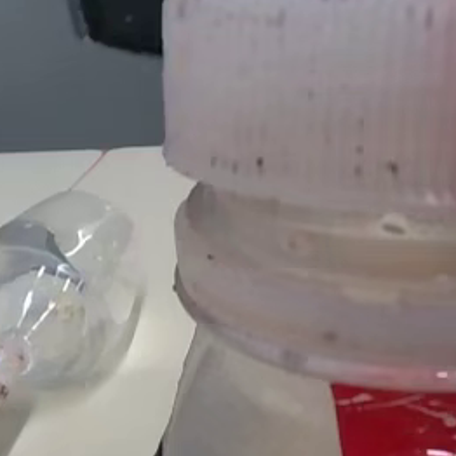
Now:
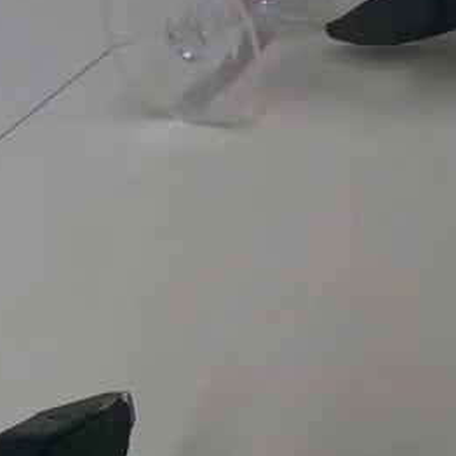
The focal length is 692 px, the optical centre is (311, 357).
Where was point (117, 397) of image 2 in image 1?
out of view
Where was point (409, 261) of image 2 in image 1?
out of view
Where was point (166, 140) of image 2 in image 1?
out of view
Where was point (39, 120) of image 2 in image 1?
out of view
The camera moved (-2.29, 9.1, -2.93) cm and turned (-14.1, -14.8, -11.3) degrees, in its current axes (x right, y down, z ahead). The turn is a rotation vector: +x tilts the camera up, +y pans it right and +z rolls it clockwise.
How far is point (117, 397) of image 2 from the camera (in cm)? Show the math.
In image 1: out of view, so can't triangulate
Depth by eye ≈ 9.9 cm
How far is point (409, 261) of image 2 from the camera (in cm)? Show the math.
In image 1: out of view, so can't triangulate
Depth by eye ≈ 21.3 cm
